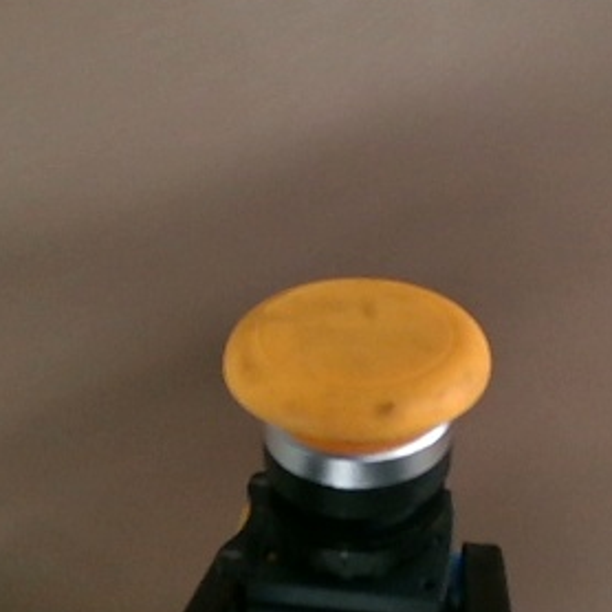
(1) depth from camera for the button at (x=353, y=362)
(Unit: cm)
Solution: About 12.4 cm.
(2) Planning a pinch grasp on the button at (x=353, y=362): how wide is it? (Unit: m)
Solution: About 0.040 m.
